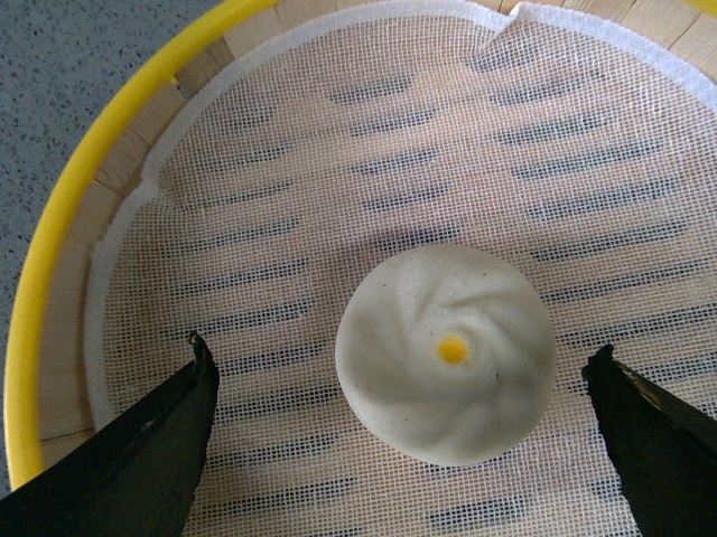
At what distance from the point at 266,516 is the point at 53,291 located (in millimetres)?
83

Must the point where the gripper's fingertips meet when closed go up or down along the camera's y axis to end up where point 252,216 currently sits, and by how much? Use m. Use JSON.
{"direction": "up", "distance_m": 0.040}

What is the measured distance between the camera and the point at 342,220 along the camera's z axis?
0.14m

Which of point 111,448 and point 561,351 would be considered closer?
point 111,448

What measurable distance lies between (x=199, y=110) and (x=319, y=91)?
0.127ft

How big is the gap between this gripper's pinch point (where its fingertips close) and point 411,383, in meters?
0.005

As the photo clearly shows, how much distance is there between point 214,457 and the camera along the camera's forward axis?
0.422ft

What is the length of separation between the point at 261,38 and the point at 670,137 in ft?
0.42

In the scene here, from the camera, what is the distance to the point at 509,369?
0.10 metres

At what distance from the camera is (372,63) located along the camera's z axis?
0.478ft

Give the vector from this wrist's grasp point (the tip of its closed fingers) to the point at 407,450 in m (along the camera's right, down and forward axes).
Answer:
(0.003, 0.020, 0.004)

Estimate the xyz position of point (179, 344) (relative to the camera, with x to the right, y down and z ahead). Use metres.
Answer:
(-0.053, 0.021, 0.134)

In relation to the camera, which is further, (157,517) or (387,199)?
(387,199)

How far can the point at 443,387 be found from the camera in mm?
98

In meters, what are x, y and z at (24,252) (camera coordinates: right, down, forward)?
(-0.134, -0.009, 0.178)

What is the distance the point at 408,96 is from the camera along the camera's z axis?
0.487ft

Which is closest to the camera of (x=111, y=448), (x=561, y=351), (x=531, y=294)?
(x=111, y=448)

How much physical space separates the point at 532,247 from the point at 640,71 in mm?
63

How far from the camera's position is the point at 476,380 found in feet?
0.32

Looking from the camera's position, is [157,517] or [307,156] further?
[307,156]

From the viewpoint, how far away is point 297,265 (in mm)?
141

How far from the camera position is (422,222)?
5.60 inches

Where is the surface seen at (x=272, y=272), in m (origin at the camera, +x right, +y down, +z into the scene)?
(-0.027, -0.001, 0.140)

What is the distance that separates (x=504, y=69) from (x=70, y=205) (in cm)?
13.6

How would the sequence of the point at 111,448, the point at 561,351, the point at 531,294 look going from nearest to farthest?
the point at 111,448
the point at 531,294
the point at 561,351

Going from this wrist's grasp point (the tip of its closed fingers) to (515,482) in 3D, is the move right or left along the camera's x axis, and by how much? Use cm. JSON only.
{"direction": "right", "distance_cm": 3.6}

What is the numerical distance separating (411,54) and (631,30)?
64 millimetres
